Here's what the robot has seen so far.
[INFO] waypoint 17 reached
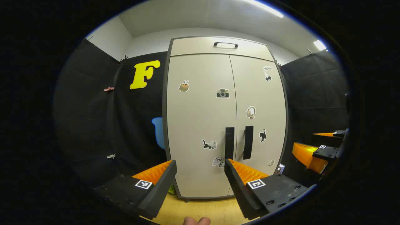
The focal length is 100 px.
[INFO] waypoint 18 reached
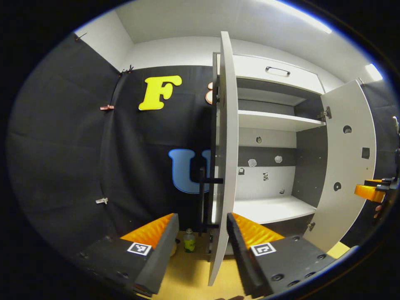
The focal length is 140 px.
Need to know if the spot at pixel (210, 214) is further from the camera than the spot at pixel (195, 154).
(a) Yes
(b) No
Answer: b
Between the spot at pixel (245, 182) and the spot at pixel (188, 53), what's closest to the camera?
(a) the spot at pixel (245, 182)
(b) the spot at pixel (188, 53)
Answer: a
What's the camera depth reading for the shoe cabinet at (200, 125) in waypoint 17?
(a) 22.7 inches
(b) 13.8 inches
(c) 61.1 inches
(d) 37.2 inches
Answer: b
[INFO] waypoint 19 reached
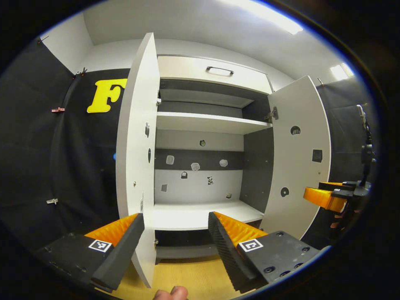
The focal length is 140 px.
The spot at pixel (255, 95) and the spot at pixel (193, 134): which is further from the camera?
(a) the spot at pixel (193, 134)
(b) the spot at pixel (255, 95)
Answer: a
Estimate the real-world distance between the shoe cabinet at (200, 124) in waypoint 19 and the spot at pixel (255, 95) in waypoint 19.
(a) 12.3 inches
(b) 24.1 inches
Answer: a
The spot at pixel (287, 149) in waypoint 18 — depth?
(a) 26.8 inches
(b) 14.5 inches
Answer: a
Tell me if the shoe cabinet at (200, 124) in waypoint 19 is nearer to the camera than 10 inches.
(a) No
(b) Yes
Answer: a
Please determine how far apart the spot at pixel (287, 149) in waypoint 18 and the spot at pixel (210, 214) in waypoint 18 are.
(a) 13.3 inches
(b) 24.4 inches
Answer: b
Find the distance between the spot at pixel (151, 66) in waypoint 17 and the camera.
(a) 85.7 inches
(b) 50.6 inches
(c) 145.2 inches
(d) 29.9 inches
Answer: d
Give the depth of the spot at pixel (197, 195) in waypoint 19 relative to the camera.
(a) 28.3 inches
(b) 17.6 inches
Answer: a
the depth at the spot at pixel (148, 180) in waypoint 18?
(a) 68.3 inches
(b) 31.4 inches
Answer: b
